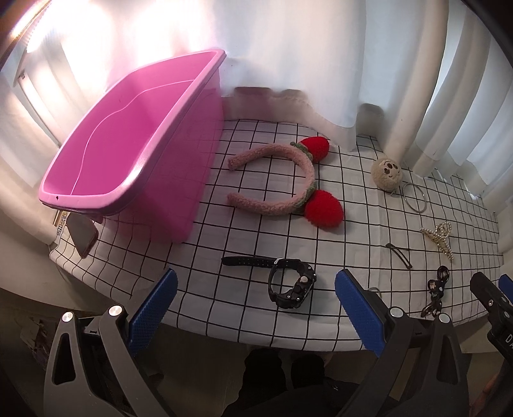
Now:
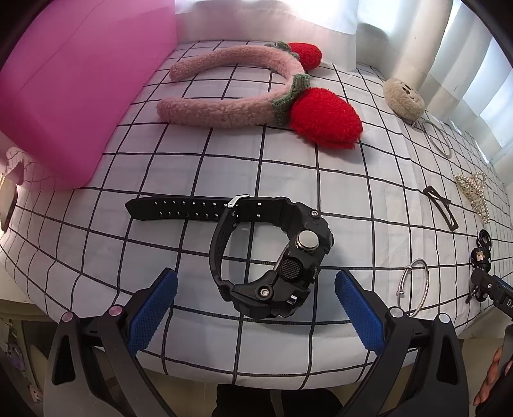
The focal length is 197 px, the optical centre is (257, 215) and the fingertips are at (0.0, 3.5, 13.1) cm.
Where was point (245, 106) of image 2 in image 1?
[281, 207]
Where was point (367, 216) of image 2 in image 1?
[341, 264]
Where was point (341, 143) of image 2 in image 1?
[330, 226]
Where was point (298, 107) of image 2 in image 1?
[308, 206]
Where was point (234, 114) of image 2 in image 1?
[275, 211]
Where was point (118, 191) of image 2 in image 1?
[209, 248]
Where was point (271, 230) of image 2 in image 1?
[291, 272]
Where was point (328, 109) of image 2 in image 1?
[324, 208]
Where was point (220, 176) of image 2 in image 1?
[267, 244]
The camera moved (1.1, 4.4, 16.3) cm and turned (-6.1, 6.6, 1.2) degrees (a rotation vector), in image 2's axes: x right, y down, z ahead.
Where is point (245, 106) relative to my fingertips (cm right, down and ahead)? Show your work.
Match in image 1: (281, 207)
Lens distortion: too large to triangulate
Depth ≈ 14.2 cm
Right of the camera ≈ -1.0 cm
Down from the camera ≈ -8.8 cm
From the fingertips = (right, down, depth) - fingertips = (-1.0, -8.8, 14.2) - (0.0, 3.5, 13.1) = (-1.0, -12.3, 1.1) cm
Between the fingers? no
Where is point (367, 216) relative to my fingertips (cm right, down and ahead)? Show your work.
Match in image 1: (341, 264)
Lens distortion: significant, but it mostly cancels in the depth
With the camera's turn undone = (341, 264) rotated by (6.1, -6.6, -1.2) degrees = (315, 239)
Shift in x = 315 - 367 = -52 px
Pixels from centre = 315 - 257 = 58 px
Depth = (focal length * move right - pixels from centre * move ahead) / shift = (197 * 1.1 - 58 * 16.3) / (-52) = (216.7 - 945.4) / (-52) = -728.7 / (-52) = 14.0 cm
Right of the camera ≈ 8.8 cm
Down from the camera ≈ 0.1 cm
From the fingertips = (right, down, depth) - fingertips = (8.8, 0.1, 14.0) - (0.0, 3.5, 13.1) = (8.8, -3.4, 0.9) cm
Between the fingers? no
